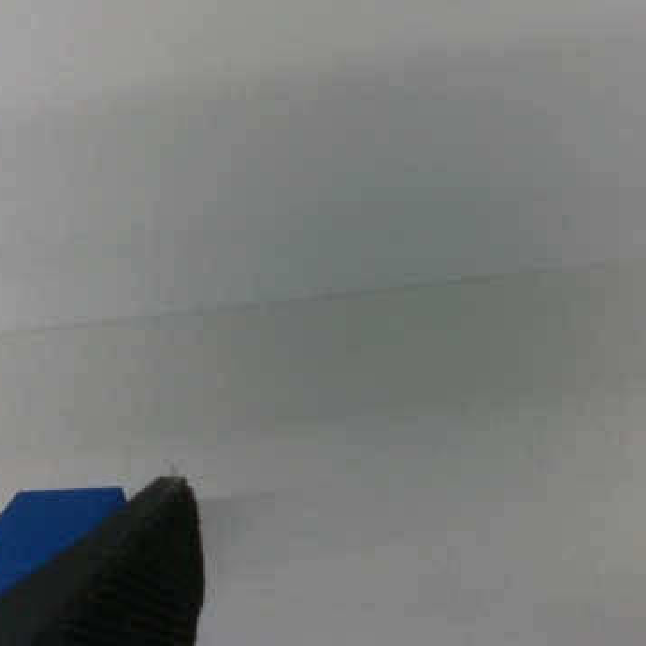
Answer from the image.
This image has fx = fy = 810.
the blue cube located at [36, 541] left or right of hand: Left.
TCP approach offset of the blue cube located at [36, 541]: 18.5 centimeters.
